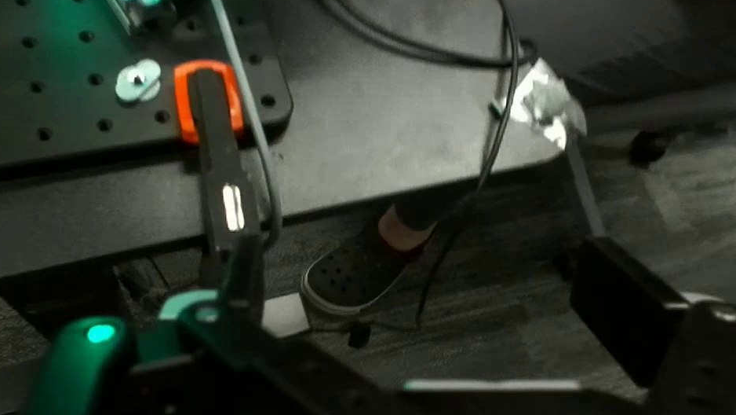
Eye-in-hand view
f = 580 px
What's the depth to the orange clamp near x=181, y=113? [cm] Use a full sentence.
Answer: Measured from the camera, the orange clamp near x=181, y=113 is 29.3 centimeters away.
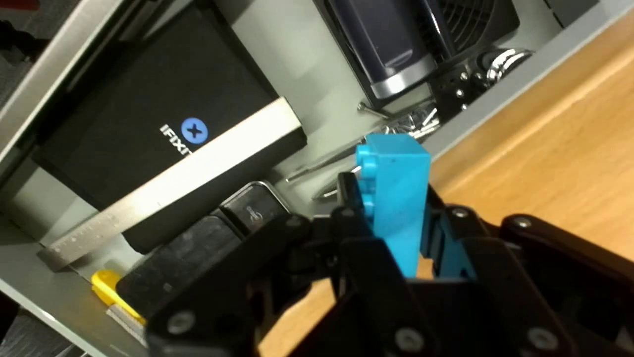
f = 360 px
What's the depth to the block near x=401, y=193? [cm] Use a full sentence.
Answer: Measured from the camera, the block near x=401, y=193 is 14.4 centimeters away.
